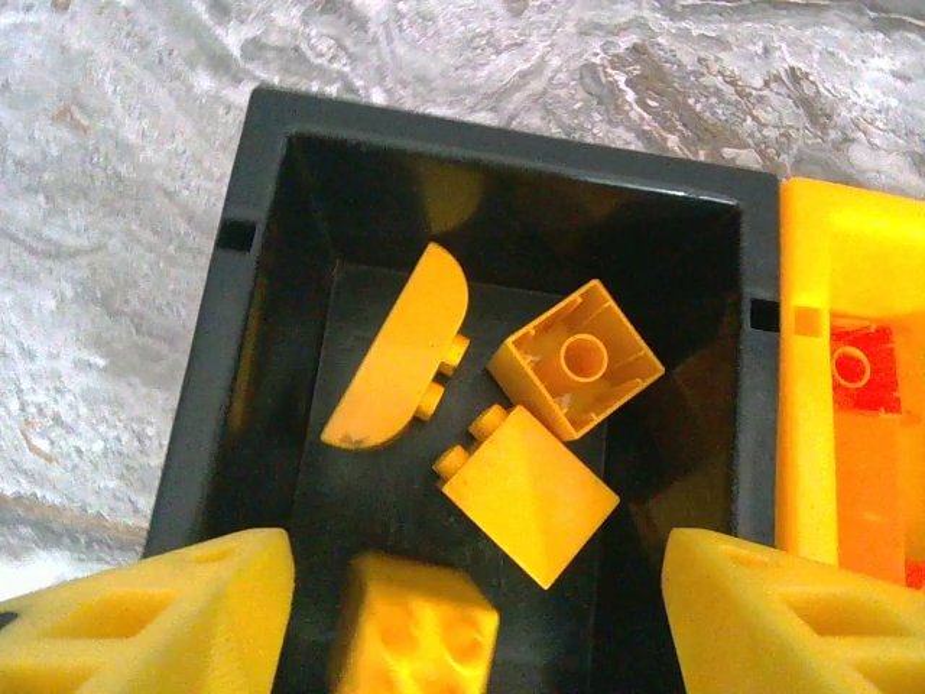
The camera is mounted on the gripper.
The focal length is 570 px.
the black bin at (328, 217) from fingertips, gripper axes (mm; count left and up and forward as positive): (+41, +37, +88)
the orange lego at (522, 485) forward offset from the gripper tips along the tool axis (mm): 52
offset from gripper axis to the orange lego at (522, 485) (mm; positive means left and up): (-12, -27)
